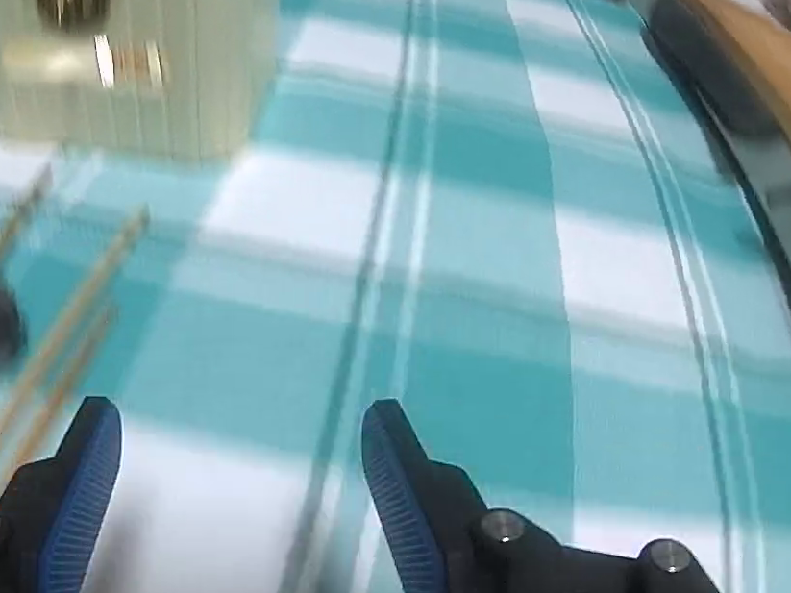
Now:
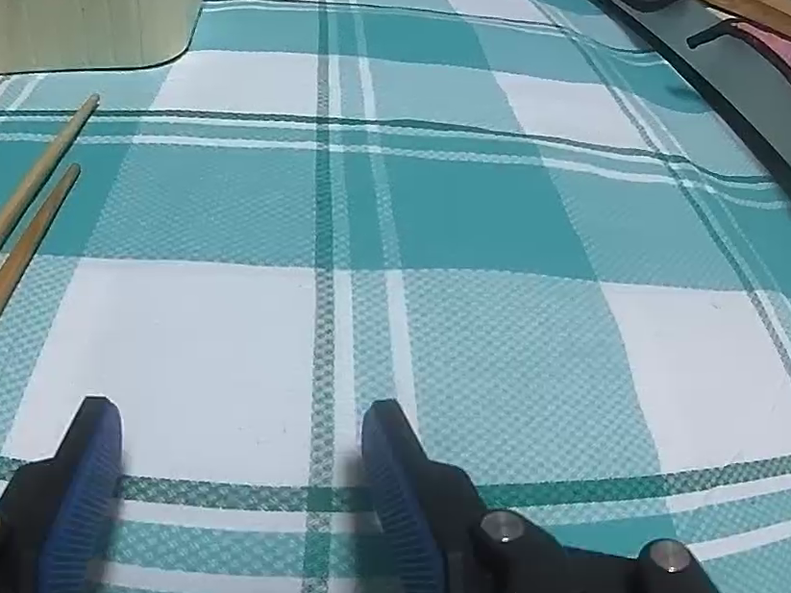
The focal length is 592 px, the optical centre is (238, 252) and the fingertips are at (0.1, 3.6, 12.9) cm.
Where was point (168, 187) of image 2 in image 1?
[197, 351]
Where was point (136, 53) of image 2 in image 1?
[194, 149]
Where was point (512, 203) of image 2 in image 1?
[522, 413]
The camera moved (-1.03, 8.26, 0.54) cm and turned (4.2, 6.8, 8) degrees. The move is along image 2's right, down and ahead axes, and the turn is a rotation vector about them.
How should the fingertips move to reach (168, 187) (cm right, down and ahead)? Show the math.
In image 1: (197, 351)
Lens distortion: small
With the camera's turn undone = (197, 351) rotated by (-4.2, -6.8, -8) degrees = (142, 408)
Shift in y = 408 − 187 = 221 px
Pixels from centre = 408 − 252 = 156 px
Depth = (focal length × move down − pixels from centre × move ahead) ÷ shift = (592 × 8.26 − 156 × 0.54) ÷ 221 = (4889.92 − 84.24) ÷ 221 = 4805.68 ÷ 221 = 21.7 cm
Right of the camera = (x − centre x) × depth ÷ focal length = (168 − 238) × 21.7 ÷ 592 = -2.6 cm
Down from the camera = (y − centre y) × depth ÷ focal length = (187 − 252) × 21.7 ÷ 592 = -2.4 cm
Offset = (right, down, depth) − fingertips = (-2.6, -2.4, 21.7) − (0.1, 3.6, 12.9) = (-2.7, -6.0, 8.8) cm
Between the fingers? no
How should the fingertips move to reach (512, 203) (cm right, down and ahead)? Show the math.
In image 1: (522, 413)
Lens distortion: too large to triangulate
Depth ≈ 21.2 cm
Right of the camera ≈ 10.7 cm
Down from the camera ≈ -1.9 cm
Offset = (right, down, depth) − fingertips = (10.7, -1.9, 21.2) − (0.1, 3.6, 12.9) = (10.6, -5.5, 8.3) cm
Between the fingers? no
